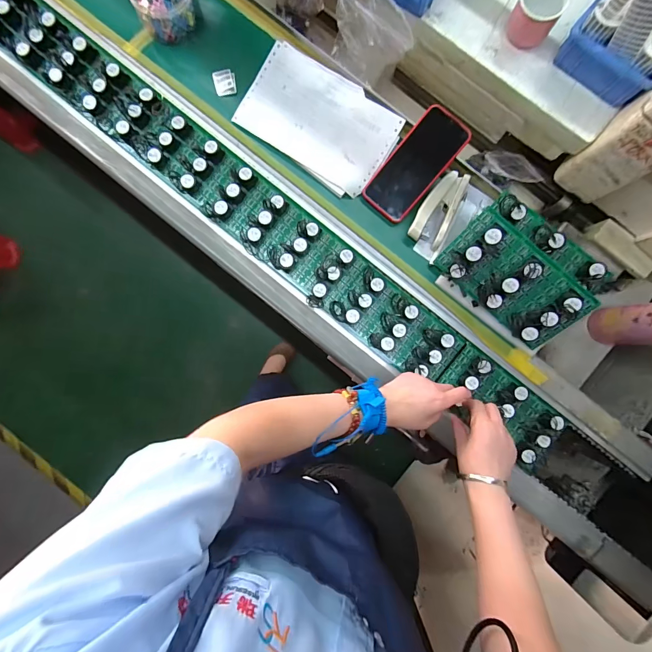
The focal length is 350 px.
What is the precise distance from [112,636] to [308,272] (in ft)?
1.581

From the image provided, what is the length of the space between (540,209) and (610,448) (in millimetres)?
426

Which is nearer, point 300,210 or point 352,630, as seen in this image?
point 352,630

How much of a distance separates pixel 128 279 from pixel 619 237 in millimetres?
1460

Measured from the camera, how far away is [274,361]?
1.235 m

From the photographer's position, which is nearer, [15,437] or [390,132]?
[390,132]

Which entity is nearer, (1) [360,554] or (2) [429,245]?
(1) [360,554]

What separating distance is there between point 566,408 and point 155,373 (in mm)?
1277

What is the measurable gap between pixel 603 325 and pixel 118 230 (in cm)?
151.2

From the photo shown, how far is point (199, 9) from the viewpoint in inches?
22.00

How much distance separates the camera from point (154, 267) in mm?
1359

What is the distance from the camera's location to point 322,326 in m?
0.567

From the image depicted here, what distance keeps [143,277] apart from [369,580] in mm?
1382

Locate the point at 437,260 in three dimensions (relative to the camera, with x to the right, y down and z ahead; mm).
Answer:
(170, -102, 554)

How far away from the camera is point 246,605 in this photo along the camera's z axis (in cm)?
19.8

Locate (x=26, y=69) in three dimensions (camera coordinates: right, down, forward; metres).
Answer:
(-0.480, -0.409, 0.535)

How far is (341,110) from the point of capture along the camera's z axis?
0.558m

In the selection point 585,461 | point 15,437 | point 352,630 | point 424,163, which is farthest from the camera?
point 15,437

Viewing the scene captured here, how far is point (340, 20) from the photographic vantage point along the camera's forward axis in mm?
552

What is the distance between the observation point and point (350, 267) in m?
0.573

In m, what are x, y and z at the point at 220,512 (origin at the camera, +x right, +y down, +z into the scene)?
(-0.082, 0.143, 0.264)

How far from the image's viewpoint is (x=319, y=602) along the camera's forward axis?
0.800ft

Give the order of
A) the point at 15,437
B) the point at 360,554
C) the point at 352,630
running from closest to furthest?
1. the point at 352,630
2. the point at 360,554
3. the point at 15,437
